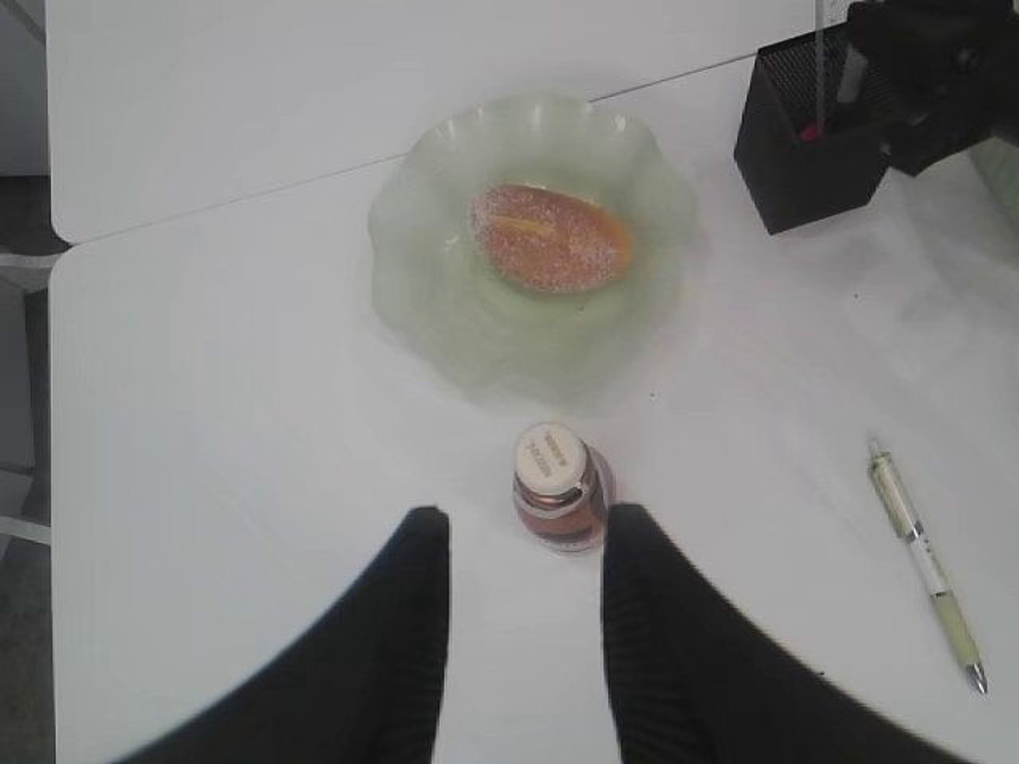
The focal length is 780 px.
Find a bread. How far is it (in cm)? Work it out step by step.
Pixel: (546, 239)
Edge pixels: (473, 223), (629, 262)
Size in pixels = sqrt((629 - 473)**2 + (262 - 223)**2) = 161 px
Physical size ~ 10.8 cm
Distance = focal length * physical size / size in pixels = 780 * 10.8 / 161 = 52.3 cm
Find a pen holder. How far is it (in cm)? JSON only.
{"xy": [804, 179], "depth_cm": 48.4}
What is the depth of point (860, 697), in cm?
44.5
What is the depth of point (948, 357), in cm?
50.2
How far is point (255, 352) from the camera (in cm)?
57.4
